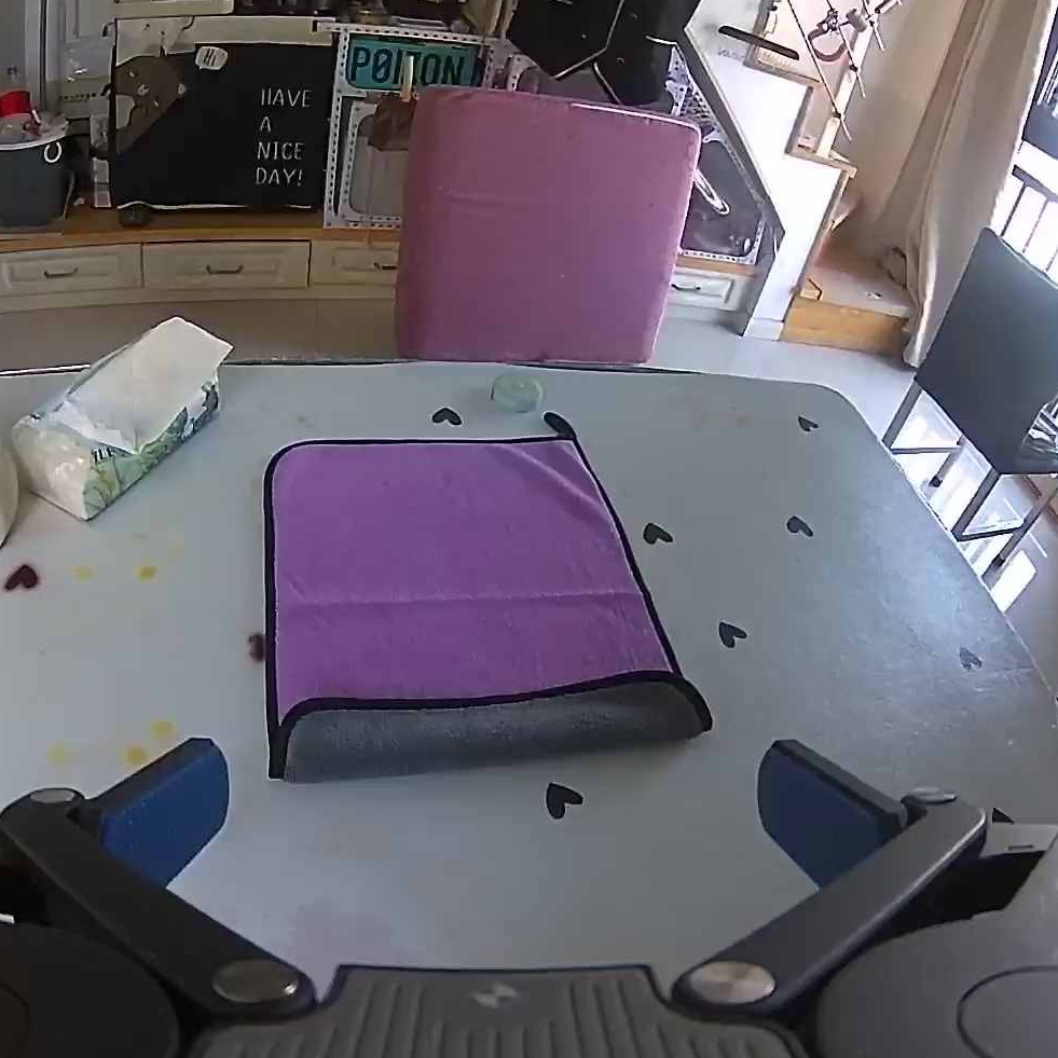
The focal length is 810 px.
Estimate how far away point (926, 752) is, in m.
0.569
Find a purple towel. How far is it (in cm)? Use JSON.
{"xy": [458, 572], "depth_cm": 61.3}
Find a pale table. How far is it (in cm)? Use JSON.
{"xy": [874, 593], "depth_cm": 69.0}
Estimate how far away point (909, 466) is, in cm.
221.5
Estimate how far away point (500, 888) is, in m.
0.450
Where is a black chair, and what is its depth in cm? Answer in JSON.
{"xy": [1003, 378], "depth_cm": 156.8}
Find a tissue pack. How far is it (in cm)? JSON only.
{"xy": [119, 431], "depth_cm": 57.6}
